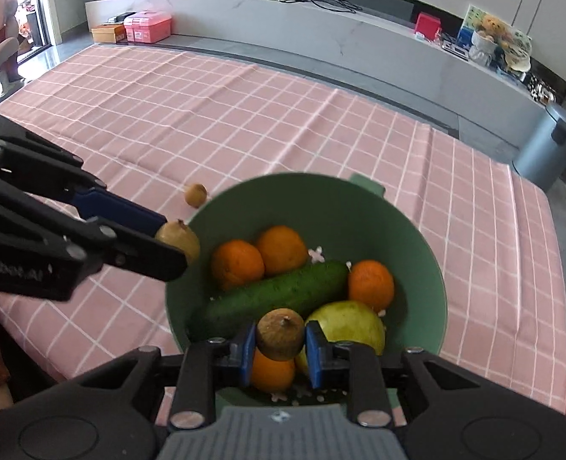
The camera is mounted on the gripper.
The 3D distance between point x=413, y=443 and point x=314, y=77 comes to 161 cm.
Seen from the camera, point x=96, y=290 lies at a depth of 26 cm.
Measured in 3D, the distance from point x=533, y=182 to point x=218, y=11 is 193 cm.
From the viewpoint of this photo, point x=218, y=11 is 155 cm away.
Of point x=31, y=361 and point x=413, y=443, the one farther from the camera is point x=31, y=361.
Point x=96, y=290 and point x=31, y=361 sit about 12 cm from each other.
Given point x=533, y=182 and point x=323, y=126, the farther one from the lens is point x=533, y=182.
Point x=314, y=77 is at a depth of 144 cm.
